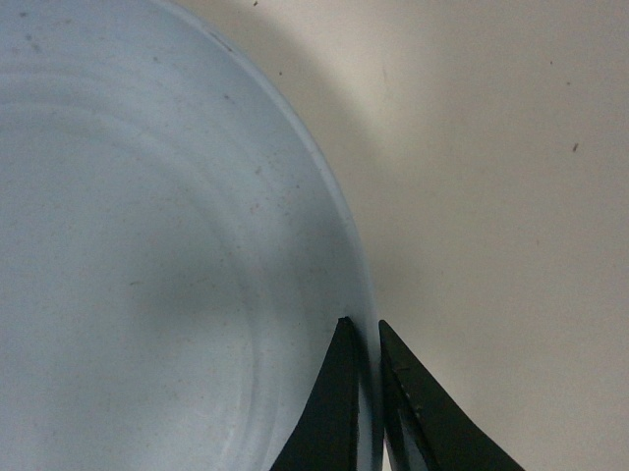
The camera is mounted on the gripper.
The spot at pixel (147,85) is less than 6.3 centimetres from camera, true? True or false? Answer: False.
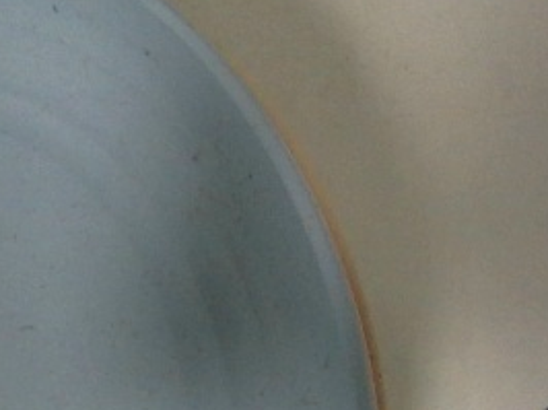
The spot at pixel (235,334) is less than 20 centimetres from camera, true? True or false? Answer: True.
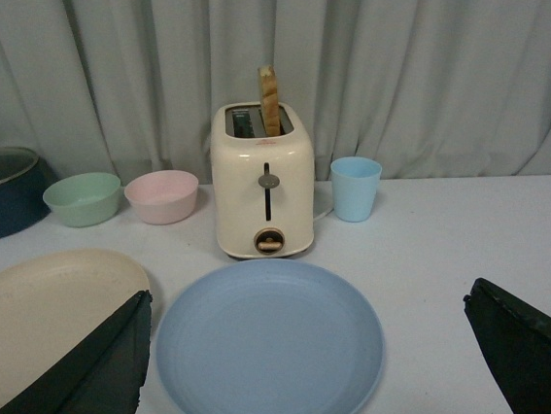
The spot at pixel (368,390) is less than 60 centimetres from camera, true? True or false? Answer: True.
